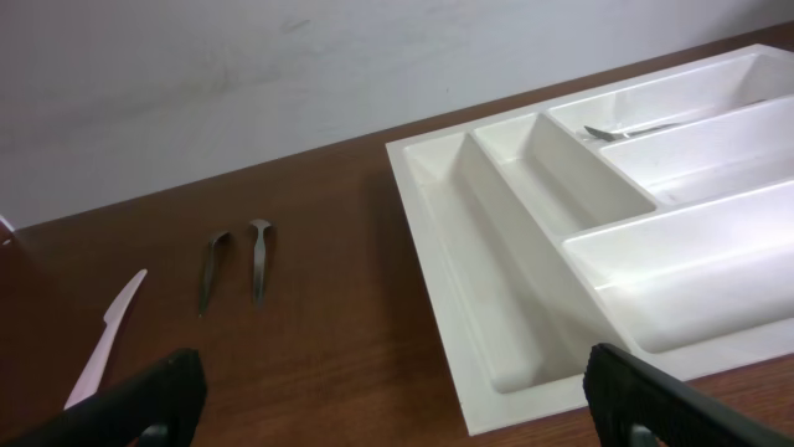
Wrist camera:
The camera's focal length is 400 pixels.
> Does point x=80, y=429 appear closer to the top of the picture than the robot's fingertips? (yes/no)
No.
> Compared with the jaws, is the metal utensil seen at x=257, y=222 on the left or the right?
The answer is left.
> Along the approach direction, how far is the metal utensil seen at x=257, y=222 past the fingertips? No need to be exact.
About 36 cm.
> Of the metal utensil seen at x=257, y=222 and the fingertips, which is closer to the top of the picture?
The metal utensil seen at x=257, y=222 is nearer the top of the picture than the fingertips.
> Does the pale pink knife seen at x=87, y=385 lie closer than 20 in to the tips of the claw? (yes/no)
yes
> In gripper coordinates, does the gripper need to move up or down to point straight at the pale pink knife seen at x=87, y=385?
Shift down.
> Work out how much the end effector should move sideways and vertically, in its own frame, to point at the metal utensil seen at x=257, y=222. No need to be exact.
You'd move 17 cm to the left and 14 cm down.
